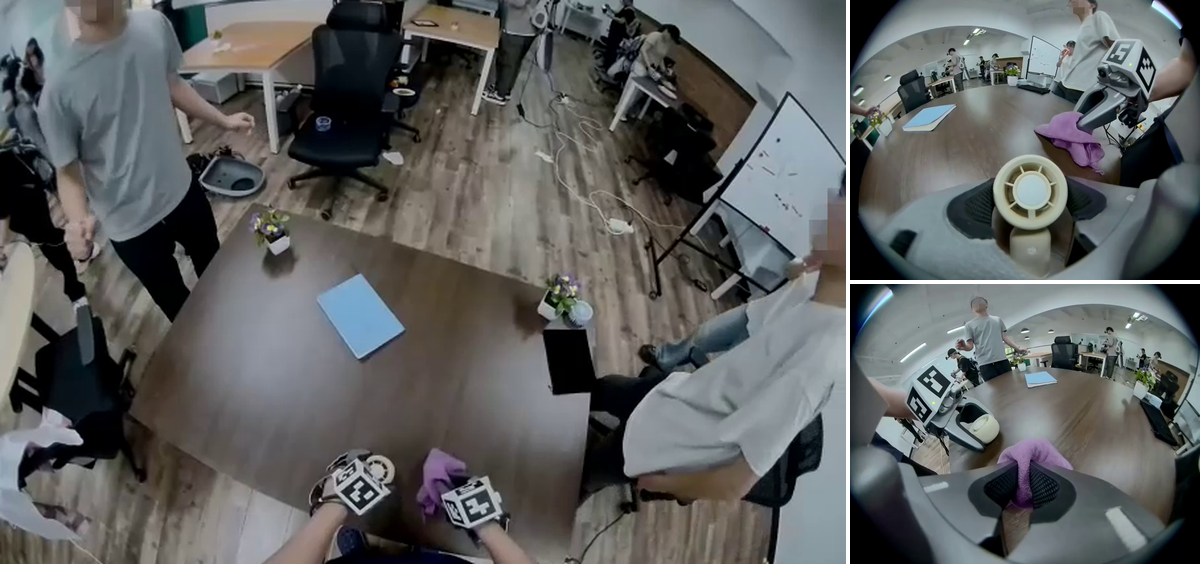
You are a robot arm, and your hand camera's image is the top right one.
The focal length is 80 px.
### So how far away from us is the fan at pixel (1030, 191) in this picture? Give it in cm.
6.5cm

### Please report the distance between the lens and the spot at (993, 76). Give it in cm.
294.3cm

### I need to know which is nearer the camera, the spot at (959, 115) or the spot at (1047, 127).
The spot at (1047, 127)

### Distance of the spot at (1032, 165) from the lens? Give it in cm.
8.3cm

